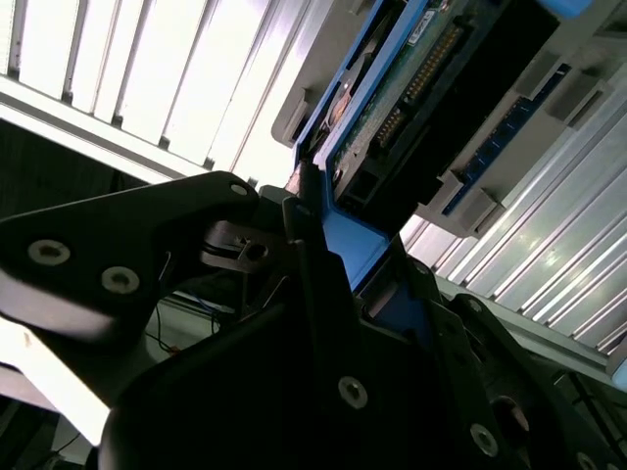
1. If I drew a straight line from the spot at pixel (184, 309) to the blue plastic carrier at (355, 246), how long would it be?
~128.3 centimetres
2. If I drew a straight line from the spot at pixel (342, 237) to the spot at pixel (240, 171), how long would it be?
~22.4 centimetres
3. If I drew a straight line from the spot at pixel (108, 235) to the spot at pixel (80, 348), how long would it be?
~2.2 centimetres
